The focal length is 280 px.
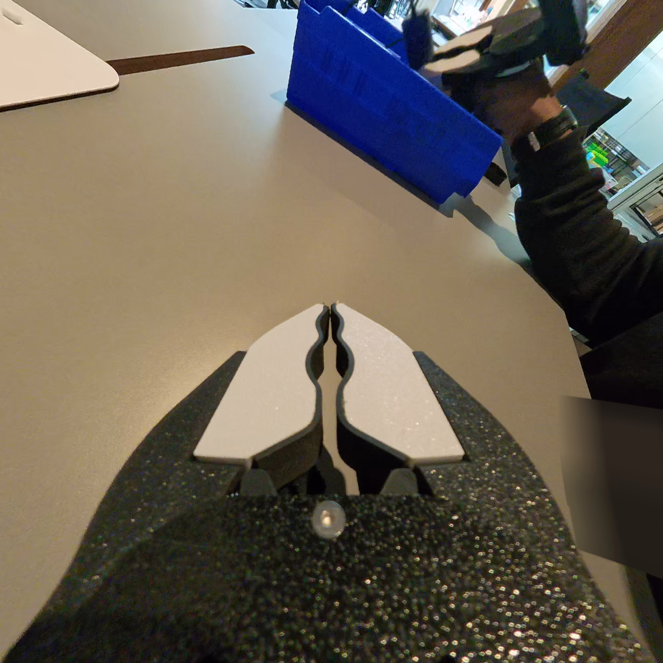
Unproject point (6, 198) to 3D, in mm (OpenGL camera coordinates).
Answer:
(-184, 75, -157)

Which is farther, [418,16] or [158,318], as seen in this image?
[418,16]

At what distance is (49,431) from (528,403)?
13.34 inches

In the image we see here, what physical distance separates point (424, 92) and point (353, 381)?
1.283 ft

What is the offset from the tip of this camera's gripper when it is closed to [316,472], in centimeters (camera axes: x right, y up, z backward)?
(-0.8, -8.7, -0.9)

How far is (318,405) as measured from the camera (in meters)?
0.077

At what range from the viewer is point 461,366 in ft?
0.821

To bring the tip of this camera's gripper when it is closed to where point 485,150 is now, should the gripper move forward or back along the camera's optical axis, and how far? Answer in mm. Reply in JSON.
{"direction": "forward", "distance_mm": 202}

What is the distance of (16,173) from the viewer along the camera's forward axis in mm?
167

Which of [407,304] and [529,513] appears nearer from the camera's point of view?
[529,513]

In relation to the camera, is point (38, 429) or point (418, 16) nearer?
point (38, 429)

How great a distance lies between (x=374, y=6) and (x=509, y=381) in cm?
624.9

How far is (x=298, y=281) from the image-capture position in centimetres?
22.0

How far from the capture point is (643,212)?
158.41 inches

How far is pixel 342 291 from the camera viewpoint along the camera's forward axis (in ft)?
0.768

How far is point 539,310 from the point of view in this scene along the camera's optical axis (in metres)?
0.378

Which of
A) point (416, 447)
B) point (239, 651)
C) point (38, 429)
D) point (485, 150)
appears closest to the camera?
point (239, 651)

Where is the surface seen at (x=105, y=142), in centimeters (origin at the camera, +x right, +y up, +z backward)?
(-17.0, 14.2, -20.8)

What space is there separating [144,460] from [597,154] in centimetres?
517.9

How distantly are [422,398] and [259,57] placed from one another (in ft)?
1.841

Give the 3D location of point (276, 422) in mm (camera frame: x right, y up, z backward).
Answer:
(-14, -24, -72)

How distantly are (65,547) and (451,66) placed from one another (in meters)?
0.535

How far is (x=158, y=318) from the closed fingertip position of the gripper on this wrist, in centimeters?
10.0

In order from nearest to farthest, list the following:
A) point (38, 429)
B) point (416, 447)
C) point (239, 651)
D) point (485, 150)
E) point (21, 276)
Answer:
1. point (239, 651)
2. point (416, 447)
3. point (38, 429)
4. point (21, 276)
5. point (485, 150)

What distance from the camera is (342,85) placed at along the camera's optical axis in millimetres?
346

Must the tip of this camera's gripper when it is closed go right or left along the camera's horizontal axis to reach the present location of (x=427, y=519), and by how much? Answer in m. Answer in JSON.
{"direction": "right", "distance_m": 0.018}

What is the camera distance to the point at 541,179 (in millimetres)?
373
